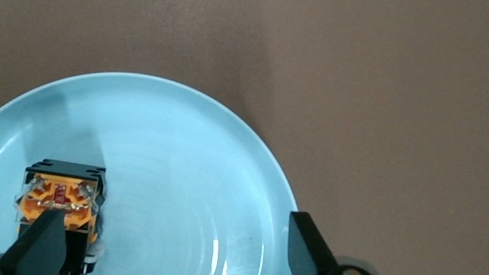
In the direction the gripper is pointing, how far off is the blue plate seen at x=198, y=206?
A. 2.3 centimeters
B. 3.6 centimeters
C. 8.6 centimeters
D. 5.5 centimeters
B

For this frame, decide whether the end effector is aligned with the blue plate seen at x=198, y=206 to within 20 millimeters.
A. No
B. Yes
B

